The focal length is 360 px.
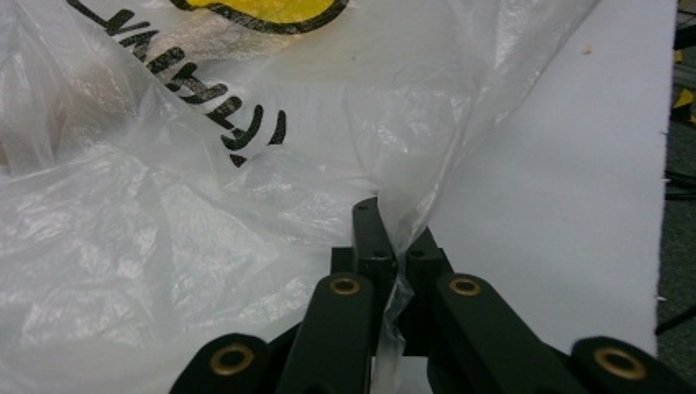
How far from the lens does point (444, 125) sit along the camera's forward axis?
14.4 centimetres

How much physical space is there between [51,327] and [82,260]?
0.078ft

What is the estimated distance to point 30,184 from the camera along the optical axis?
148 mm

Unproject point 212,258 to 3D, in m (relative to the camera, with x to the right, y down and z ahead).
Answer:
(-0.046, 0.021, 0.120)

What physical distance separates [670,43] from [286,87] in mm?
191

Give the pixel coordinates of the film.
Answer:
[427, 164]

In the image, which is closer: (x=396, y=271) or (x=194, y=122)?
(x=396, y=271)

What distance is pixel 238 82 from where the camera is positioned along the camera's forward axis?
0.565ft

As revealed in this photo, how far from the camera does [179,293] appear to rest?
112mm

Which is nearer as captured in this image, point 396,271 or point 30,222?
point 396,271

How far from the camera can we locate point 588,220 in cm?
13.1

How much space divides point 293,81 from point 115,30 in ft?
0.356

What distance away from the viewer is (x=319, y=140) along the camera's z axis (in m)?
0.152

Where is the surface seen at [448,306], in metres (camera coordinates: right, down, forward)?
(0.018, 0.019, 0.063)

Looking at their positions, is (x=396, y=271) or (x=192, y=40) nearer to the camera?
(x=396, y=271)

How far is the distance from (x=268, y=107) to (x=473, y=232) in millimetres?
104

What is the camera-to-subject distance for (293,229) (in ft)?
0.414

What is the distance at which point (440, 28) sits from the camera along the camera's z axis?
177 millimetres
